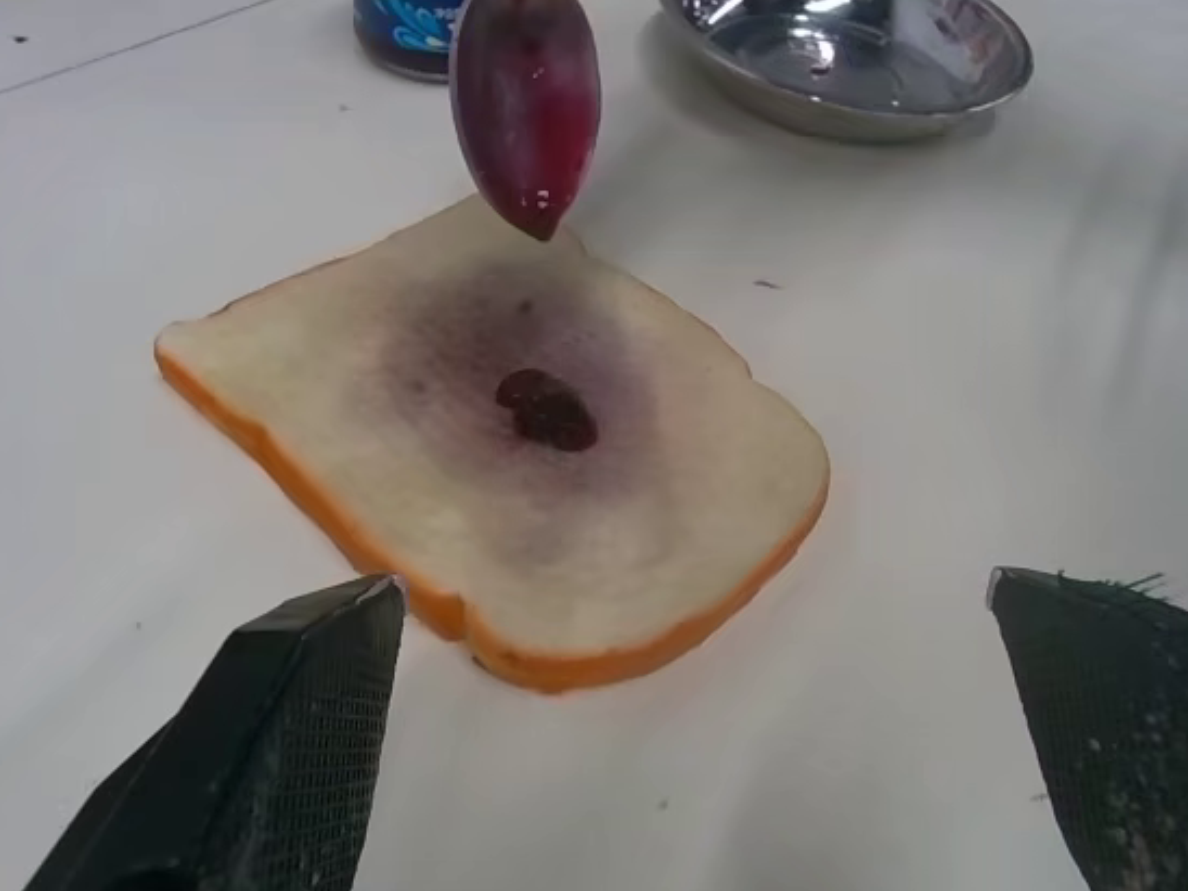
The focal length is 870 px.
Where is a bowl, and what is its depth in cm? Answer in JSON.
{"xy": [835, 68], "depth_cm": 32.6}
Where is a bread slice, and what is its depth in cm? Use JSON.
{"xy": [579, 560], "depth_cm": 16.7}
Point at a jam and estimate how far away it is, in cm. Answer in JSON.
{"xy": [547, 408], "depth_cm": 19.0}
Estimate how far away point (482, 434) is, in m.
0.183
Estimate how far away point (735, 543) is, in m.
0.174
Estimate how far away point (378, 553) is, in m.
0.165
